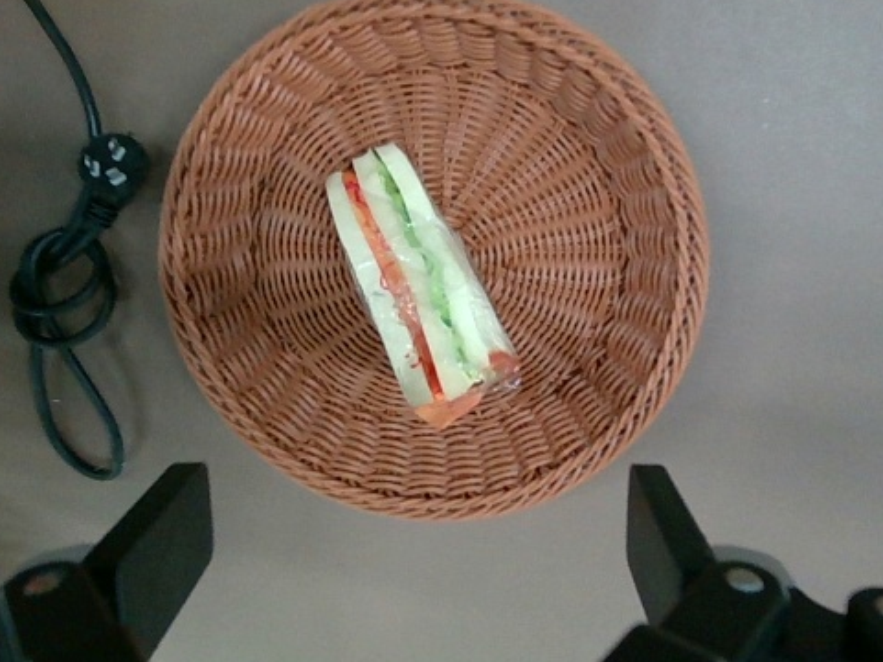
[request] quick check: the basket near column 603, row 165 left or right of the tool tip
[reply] right
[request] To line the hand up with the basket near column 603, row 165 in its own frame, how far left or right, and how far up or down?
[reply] right by 8.4 centimetres, up by 5.8 centimetres
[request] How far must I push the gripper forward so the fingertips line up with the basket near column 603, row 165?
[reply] 25.3 centimetres
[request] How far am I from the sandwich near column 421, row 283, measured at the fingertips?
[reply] 17.7 centimetres
